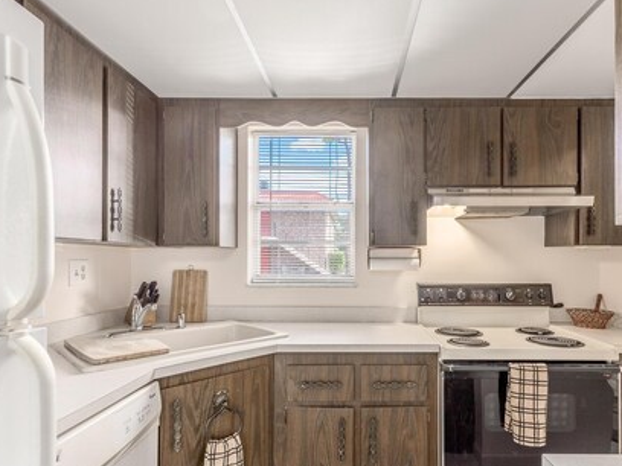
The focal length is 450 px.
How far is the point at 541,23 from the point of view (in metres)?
1.75

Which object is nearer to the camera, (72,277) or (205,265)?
(72,277)

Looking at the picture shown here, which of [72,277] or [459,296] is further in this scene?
[459,296]

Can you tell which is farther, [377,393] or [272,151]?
[272,151]

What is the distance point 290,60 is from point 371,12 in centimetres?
51

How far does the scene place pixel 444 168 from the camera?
2528 millimetres

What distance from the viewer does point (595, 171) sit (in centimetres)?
246

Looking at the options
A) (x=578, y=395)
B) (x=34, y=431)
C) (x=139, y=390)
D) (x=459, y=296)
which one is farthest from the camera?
(x=459, y=296)

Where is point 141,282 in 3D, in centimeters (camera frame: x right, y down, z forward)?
(-103, 31, 284)

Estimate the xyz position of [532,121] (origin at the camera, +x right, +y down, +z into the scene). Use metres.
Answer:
(1.26, -0.63, 2.51)

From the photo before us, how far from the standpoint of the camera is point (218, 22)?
6.00 feet

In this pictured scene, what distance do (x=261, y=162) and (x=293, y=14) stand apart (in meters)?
1.30

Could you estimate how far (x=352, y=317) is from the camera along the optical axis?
2801 millimetres

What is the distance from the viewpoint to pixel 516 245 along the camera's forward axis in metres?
2.79

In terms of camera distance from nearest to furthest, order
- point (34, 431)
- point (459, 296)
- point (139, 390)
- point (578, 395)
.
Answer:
point (34, 431), point (139, 390), point (578, 395), point (459, 296)

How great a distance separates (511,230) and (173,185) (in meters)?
2.07

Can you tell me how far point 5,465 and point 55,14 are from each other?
173cm

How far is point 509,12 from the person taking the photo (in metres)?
1.68

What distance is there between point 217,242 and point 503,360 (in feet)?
5.32

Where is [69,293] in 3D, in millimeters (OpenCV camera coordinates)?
(-1152, 298, 2247)

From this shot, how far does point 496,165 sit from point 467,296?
803 millimetres

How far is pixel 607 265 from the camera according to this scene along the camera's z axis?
267 cm

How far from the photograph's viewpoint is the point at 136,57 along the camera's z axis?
7.11ft
